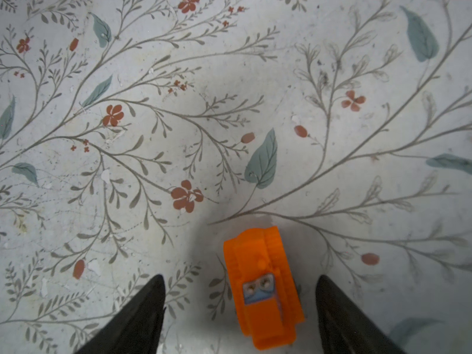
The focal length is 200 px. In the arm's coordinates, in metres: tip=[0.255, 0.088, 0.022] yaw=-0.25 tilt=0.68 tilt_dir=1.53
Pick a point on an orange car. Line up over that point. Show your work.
Orange car: pixel (265, 295)
Spot straight below the gripper: (238, 285)
Error right in the image ~ 0.013 m
Error up in the image ~ 0.003 m
Image right, in the arm's axes = (cos(yaw), sin(yaw)) = (cos(-0.25), sin(-0.25)) = (0.969, -0.247)
Image up, in the arm's axes = (-sin(yaw), cos(yaw)) = (0.247, 0.969)
Move = error right * image right + error up * image up = 0.013 * (0.969, -0.247) + 0.003 * (0.247, 0.969) = (0.013, 0.000) m
New position = tip + move = (0.255, 0.088) + (0.013, 0.000) = (0.268, 0.088) m
Distance to move = sqrt(0.013**2 + 0.000**2) = 0.013 m
Lined up already (within 0.02 m)? 0.013 < 0.02, so yes
